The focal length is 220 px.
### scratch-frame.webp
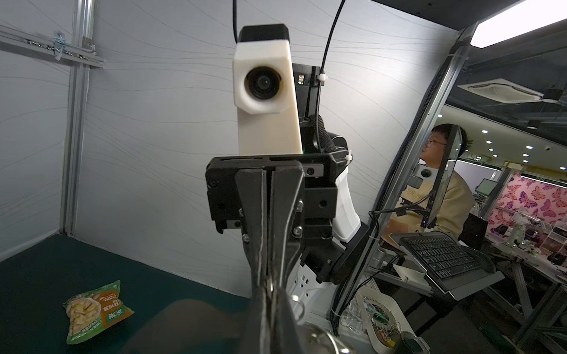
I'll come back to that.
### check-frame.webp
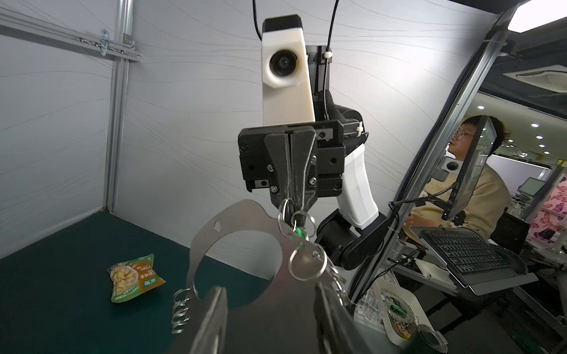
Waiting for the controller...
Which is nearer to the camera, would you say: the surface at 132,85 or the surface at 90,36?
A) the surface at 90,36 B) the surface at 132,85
A) the surface at 90,36
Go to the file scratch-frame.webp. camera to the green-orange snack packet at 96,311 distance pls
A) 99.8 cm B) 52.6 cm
B) 52.6 cm
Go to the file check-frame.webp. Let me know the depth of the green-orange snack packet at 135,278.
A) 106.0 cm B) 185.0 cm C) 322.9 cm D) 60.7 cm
D) 60.7 cm
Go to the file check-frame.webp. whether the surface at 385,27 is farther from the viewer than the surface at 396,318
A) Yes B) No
B) No
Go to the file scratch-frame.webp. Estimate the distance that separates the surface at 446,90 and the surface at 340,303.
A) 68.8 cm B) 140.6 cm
A) 68.8 cm
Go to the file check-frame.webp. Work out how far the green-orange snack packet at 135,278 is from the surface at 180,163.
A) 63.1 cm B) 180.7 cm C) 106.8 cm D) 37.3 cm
D) 37.3 cm
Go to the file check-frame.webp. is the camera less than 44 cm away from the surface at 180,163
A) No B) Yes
A) No
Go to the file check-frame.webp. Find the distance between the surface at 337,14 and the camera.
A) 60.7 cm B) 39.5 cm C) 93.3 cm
A) 60.7 cm
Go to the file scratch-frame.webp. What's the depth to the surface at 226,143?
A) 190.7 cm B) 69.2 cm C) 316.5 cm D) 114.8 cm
B) 69.2 cm
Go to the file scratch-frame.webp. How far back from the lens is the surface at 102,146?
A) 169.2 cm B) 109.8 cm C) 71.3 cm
C) 71.3 cm
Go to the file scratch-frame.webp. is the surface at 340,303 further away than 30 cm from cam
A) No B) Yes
B) Yes
